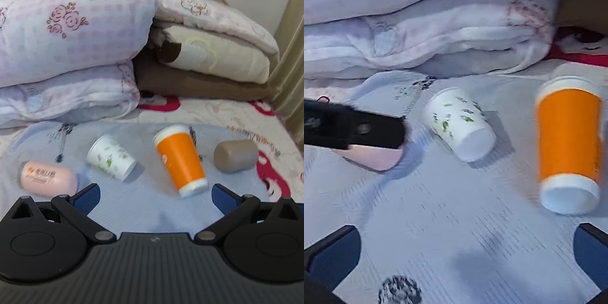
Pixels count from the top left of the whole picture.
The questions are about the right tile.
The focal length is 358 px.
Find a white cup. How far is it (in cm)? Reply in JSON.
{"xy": [461, 121], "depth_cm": 41.7}
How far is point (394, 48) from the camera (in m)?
0.583
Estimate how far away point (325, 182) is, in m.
0.483
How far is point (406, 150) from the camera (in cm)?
47.5
